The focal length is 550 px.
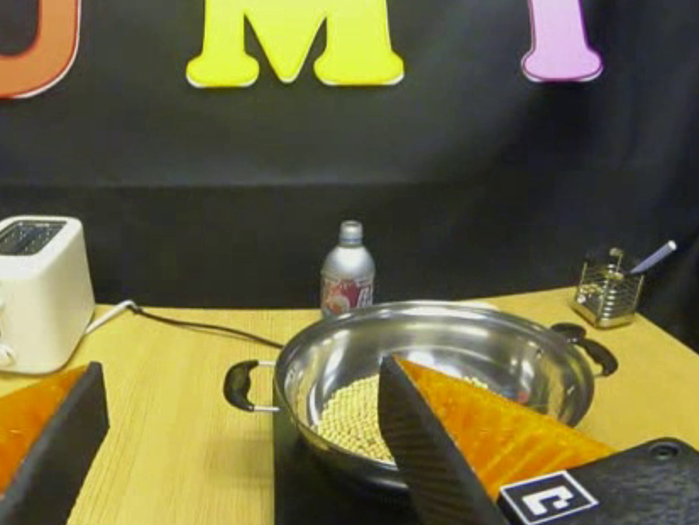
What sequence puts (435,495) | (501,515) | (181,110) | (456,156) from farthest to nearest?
(456,156)
(181,110)
(435,495)
(501,515)

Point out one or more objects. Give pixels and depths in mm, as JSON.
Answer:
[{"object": "pot", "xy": [439, 351], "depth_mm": 511}]

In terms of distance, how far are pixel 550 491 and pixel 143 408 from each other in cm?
51.6

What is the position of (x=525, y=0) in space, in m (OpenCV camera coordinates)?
(0.311, -0.463, 0.764)

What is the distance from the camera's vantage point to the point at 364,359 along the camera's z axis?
0.49 metres

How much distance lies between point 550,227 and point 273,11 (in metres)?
0.62

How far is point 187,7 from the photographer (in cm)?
69.9

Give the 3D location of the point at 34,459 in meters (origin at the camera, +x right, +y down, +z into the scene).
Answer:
(-0.062, 0.052, 0.095)

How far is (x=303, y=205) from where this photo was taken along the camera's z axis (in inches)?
32.89

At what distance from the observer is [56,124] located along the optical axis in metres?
0.70

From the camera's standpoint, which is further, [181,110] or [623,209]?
[623,209]

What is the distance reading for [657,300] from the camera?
3.064ft

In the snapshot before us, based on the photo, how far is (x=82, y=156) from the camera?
0.73 m

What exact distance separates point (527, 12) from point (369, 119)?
1.115 feet

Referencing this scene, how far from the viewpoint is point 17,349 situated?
0.50 m

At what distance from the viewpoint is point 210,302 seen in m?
0.87

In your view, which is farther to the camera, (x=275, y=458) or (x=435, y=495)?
(x=275, y=458)

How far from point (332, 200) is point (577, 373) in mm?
521
